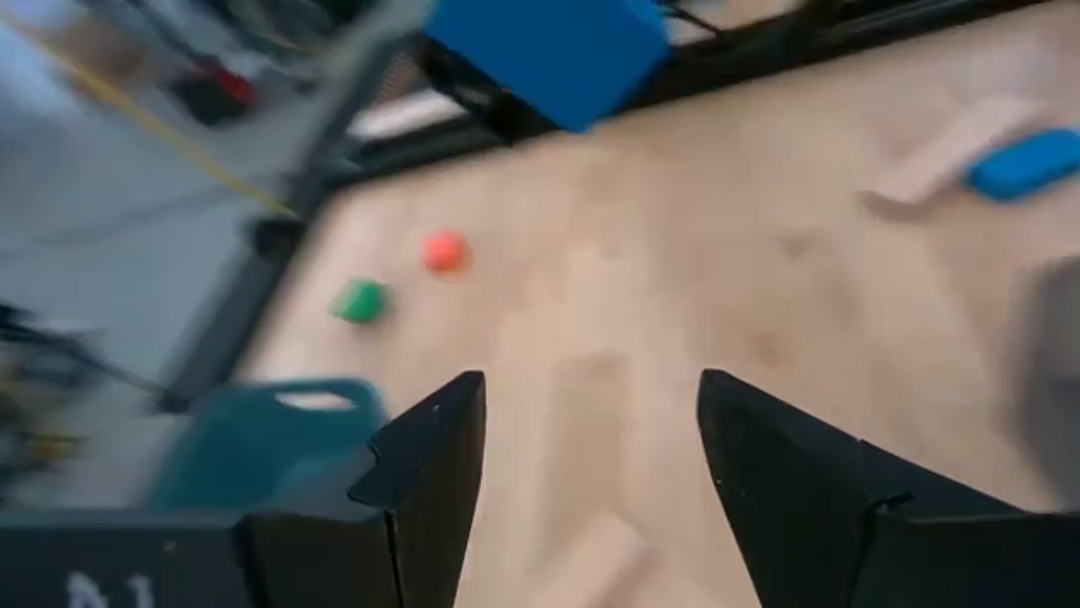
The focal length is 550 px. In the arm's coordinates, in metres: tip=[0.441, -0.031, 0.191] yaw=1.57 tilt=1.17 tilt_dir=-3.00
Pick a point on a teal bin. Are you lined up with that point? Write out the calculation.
Teal bin: pixel (257, 445)
Where the gripper would land if lowered straight down: below the picture
Gap right in the picture: about -0.265 m
Gap up in the picture: about 0.133 m
Picture right, in the arm's axes = (cos(yaw), sin(yaw)) = (cos(1.57), sin(1.57)) = (0.001, 1.000)
Picture up, in the arm's axes = (-sin(yaw), cos(yaw)) = (-1.000, 0.001)
Move = gap right * picture right + gap up * picture up = -0.265 * (0.001, 1.000) + 0.133 * (-1.000, 0.001) = (-0.133, -0.265) m
Goal = tip + move = (0.441, -0.031) + (-0.133, -0.265) = (0.308, -0.296) m
Length of the move = sqrt((-0.133)^2 + (-0.265)^2) = 0.297 m
Lined up (within 0.02 m)? 0.297 >= 0.02, so no
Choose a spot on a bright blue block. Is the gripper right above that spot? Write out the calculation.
Bright blue block: pixel (567, 51)
Where the gripper would land if lowered straight down: below the picture
Gap right in the picture: about 0.012 m
Gap up in the picture: about 0.049 m
Picture right, in the arm's axes = (cos(yaw), sin(yaw)) = (cos(1.57), sin(1.57)) = (0.001, 1.000)
Picture up, in the arm's axes = (-sin(yaw), cos(yaw)) = (-1.000, 0.001)
Move = gap right * picture right + gap up * picture up = 0.012 * (0.001, 1.000) + 0.049 * (-1.000, 0.001) = (-0.049, 0.012) m
Goal = tip + move = (0.441, -0.031) + (-0.049, 0.012) = (0.392, -0.019) m
Length of the move = sqrt((-0.049)^2 + 0.012^2) = 0.050 m
Lined up (within 0.02 m)? 0.050 >= 0.02, so no
